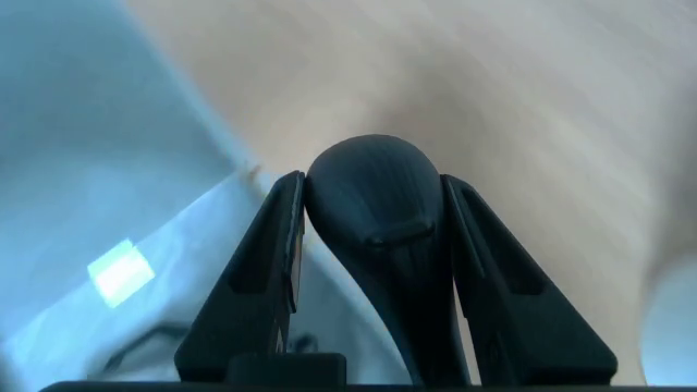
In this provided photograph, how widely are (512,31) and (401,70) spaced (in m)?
0.134

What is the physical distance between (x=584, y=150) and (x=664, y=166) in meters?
0.071

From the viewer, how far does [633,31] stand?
0.377 metres

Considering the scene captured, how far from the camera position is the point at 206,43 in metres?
0.370

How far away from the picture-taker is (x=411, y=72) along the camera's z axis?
0.352 metres

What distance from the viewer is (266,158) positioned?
31.4 centimetres

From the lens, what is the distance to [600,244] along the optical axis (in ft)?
0.932

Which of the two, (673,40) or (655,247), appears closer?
(655,247)

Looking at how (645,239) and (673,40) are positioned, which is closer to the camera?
(645,239)

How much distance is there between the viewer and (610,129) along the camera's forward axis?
1.075 feet

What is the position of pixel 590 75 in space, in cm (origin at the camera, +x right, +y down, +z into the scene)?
(24.6, -12.0, 35.2)

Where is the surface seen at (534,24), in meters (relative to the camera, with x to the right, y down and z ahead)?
(0.203, -0.184, 0.379)

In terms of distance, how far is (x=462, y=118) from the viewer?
13.01 inches

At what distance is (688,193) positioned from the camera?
303 mm

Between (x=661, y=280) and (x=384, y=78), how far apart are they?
28.6cm

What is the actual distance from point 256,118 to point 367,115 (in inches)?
4.09

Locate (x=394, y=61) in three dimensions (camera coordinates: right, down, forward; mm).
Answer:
(49, -135, 358)

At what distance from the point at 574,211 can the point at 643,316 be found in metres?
0.089

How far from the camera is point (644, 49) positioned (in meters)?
0.366

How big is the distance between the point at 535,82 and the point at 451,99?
0.292ft
